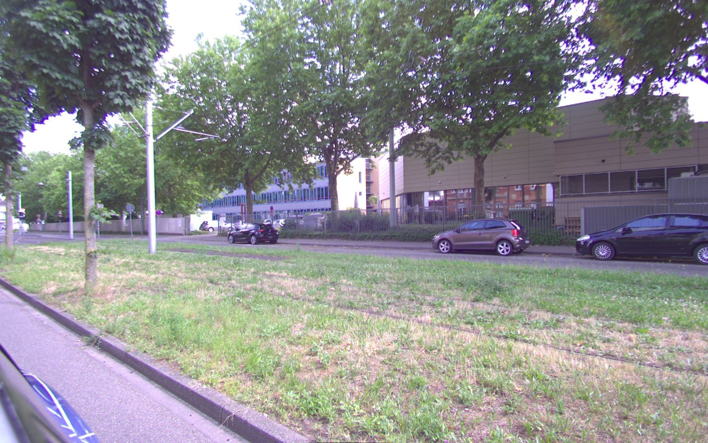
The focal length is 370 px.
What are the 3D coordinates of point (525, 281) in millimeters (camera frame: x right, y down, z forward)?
(3715, 1244, 7717)

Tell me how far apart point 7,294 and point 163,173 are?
38.8 metres

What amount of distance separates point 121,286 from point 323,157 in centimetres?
2514

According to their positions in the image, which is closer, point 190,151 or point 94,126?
point 94,126

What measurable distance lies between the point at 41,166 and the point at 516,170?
3623 inches

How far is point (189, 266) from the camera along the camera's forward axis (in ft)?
38.6

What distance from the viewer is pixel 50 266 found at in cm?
1309

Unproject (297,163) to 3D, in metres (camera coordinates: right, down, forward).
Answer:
(-4.17, -4.51, 30.17)

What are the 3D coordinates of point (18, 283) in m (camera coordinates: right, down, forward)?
(-8.16, 1.52, 9.11)

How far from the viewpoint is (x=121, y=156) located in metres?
37.9

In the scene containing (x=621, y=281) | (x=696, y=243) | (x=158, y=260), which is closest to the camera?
(x=621, y=281)

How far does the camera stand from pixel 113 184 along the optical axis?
41428 mm

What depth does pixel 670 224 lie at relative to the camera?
434 inches

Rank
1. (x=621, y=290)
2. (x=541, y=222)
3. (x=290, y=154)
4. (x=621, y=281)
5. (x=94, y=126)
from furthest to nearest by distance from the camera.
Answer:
(x=290, y=154) > (x=541, y=222) > (x=621, y=281) > (x=94, y=126) > (x=621, y=290)

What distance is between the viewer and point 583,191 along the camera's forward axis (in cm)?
2261

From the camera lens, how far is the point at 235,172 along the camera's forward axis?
33.1m

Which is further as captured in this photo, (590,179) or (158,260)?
(590,179)

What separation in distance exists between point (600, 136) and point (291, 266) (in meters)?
16.9

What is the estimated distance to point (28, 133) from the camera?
14.3m

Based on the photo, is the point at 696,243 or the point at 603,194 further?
the point at 603,194

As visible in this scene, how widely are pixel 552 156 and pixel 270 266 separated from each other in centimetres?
2058

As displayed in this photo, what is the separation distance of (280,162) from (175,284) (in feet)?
89.0

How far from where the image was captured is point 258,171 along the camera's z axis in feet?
122
